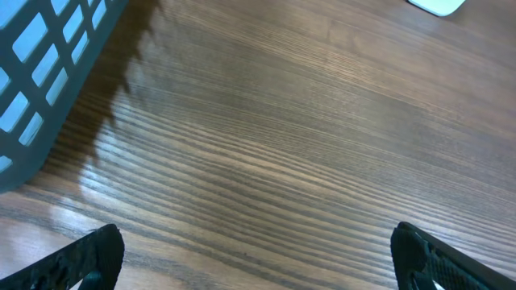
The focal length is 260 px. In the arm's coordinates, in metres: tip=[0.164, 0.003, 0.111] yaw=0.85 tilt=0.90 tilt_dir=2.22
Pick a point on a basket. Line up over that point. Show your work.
Basket: pixel (54, 31)
Spot straight below the gripper: (216, 251)
Gap right in the picture ≈ -0.113 m
Gap up in the picture ≈ 0.115 m
Picture right, in the arm's axes = (cos(yaw), sin(yaw)) = (cos(0.85), sin(0.85)) = (0.660, 0.751)
Picture up, in the arm's axes = (-sin(yaw), cos(yaw)) = (-0.751, 0.660)
Move = gap right × picture right + gap up × picture up = -0.113 × (0.660, 0.751) + 0.115 × (-0.751, 0.660) = (-0.161, -0.009) m
New position = tip + move = (0.164, 0.003) + (-0.161, -0.009) = (0.003, -0.006) m
Distance to move = √((-0.161)² + (-0.009)²) = 0.161 m
Lined up before moving (within 0.02 m)? 0.161 ≥ 0.02, so no
